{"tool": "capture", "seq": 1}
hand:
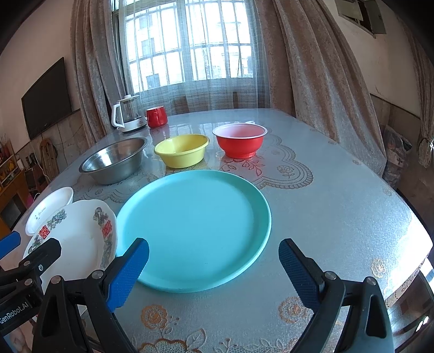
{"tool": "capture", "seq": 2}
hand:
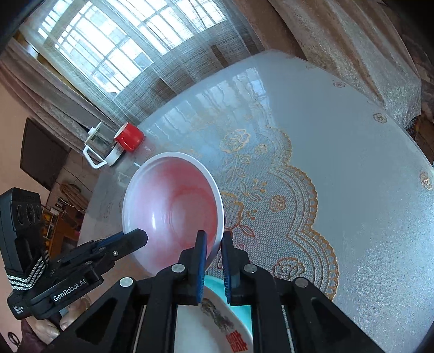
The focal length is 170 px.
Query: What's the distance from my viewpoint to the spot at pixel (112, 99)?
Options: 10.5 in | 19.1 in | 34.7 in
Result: 34.7 in
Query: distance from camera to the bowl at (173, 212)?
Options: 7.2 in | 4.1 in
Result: 7.2 in
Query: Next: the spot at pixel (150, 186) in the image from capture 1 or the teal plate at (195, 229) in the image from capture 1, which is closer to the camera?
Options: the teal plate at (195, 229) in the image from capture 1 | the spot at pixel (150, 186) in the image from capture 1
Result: the teal plate at (195, 229) in the image from capture 1
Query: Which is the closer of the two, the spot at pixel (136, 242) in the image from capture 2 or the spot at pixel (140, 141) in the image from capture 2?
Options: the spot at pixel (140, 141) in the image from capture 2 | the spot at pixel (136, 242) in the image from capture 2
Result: the spot at pixel (136, 242) in the image from capture 2
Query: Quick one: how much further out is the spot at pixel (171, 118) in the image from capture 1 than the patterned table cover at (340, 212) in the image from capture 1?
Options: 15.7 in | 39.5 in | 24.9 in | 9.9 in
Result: 24.9 in
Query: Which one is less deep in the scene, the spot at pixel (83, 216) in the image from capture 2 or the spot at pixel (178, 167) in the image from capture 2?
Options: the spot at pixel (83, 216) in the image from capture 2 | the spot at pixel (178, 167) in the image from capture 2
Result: the spot at pixel (178, 167) in the image from capture 2
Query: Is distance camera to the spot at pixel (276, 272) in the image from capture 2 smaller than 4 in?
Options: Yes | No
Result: No
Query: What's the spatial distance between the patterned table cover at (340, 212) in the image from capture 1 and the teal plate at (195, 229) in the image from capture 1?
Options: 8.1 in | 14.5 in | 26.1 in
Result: 8.1 in
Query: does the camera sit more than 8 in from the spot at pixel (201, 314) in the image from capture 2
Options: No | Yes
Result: No
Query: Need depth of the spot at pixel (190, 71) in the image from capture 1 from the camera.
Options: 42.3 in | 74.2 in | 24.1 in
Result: 42.3 in
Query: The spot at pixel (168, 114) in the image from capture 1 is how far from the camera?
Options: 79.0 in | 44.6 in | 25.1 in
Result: 44.6 in
